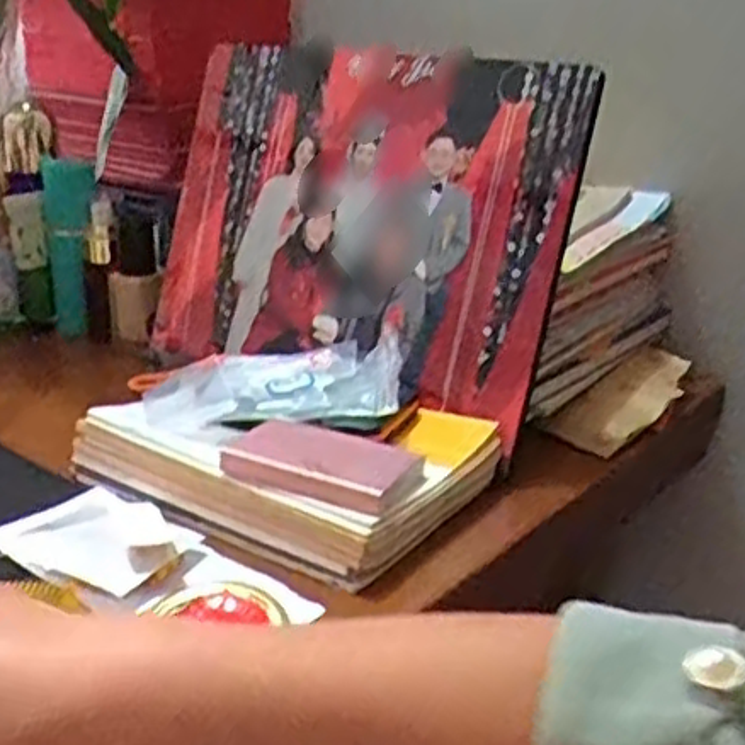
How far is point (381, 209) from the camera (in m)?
0.636
